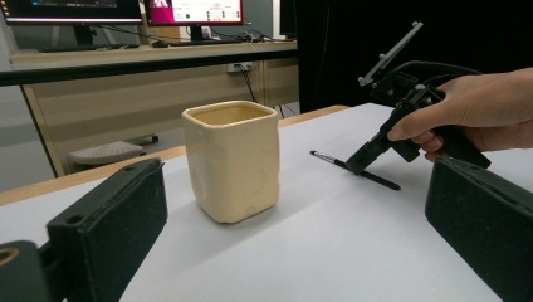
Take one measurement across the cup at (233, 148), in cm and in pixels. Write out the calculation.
Physical size: about 13.3 cm
Edge pixels: (228, 102), (243, 220)
Apparent size = sqrt((243 - 228)^2 + (220 - 102)^2) = 119 px
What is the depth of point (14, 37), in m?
1.61
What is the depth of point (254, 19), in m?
3.11
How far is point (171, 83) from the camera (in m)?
1.45
